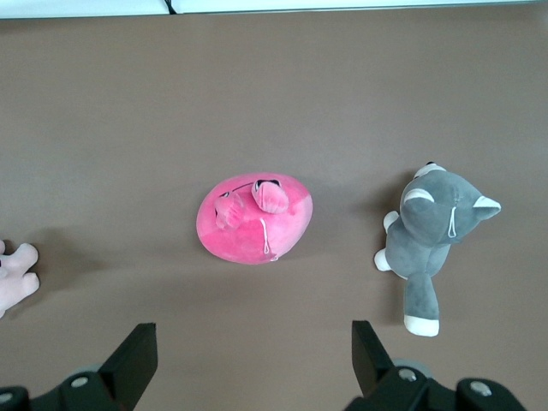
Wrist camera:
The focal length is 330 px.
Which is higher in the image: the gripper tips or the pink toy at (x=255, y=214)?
the pink toy at (x=255, y=214)

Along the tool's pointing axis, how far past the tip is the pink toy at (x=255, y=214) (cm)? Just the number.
30.1

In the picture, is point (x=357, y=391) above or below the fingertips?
below

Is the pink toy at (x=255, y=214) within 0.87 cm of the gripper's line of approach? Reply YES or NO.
NO

